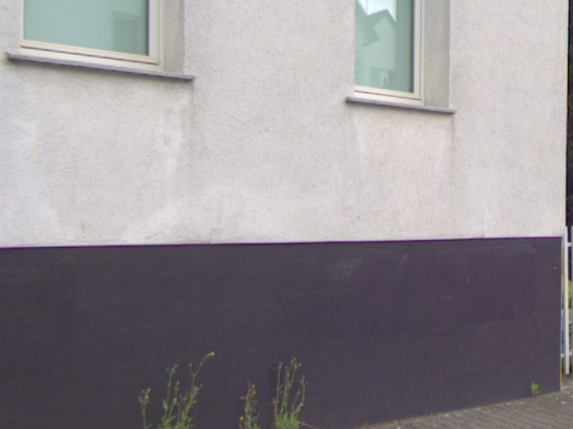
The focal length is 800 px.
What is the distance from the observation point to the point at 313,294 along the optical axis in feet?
15.8

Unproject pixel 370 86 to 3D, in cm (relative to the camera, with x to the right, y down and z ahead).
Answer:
(55, -81, 531)

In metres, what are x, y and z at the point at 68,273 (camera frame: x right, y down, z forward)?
(-1.00, 0.27, 4.14)

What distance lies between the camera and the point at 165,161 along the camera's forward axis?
4.37 meters

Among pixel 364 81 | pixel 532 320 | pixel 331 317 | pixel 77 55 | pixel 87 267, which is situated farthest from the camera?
pixel 532 320

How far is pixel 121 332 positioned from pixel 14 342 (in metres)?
0.47

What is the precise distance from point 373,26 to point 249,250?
178 cm

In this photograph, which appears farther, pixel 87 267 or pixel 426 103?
pixel 426 103

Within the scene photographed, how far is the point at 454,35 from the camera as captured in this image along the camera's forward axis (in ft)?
17.4

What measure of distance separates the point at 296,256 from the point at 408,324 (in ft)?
3.08

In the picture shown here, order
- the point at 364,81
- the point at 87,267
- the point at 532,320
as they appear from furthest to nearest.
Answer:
the point at 532,320 → the point at 364,81 → the point at 87,267

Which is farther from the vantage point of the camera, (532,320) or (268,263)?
(532,320)

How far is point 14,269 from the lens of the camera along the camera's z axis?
4015mm

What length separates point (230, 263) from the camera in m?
4.53

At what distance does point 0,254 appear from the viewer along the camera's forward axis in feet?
13.1

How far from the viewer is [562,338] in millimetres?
6052

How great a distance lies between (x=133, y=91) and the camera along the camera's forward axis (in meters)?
4.31

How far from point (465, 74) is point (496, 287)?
4.73ft

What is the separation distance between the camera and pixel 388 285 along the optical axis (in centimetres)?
506

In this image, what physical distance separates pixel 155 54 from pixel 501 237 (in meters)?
2.57

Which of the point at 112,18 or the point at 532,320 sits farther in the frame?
the point at 532,320

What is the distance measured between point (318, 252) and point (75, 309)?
1368 millimetres

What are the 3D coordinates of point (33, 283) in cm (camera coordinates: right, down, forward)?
(-113, 31, 405)
